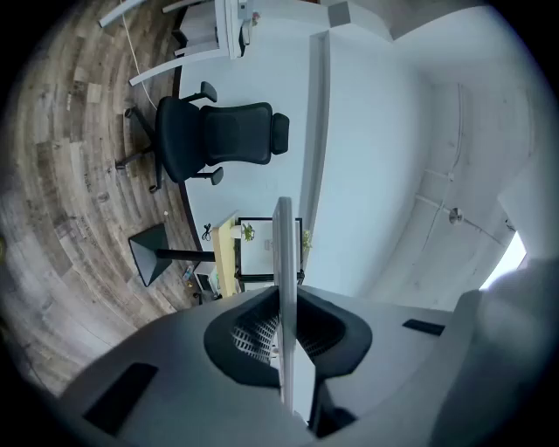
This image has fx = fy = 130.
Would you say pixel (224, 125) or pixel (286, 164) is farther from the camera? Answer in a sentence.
Of pixel (224, 125) and pixel (286, 164), the one with the larger depth is pixel (286, 164).
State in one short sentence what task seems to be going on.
No clear task can be made out; the gripper is just facing into an office-like room.
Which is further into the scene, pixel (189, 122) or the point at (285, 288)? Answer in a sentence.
Between pixel (189, 122) and the point at (285, 288), the more distant from the lens is pixel (189, 122).
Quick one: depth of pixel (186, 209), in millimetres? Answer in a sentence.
The distance between the lens and pixel (186, 209) is 1249mm.
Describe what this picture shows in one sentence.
A sideways, wide-angle view of a room with a wood-look floor, pale walls, a black office chair, a dark bin-like object and a desk with a black-framed item, with a grey and black gripper in the foreground.
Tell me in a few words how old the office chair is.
Can't tell from the photo.
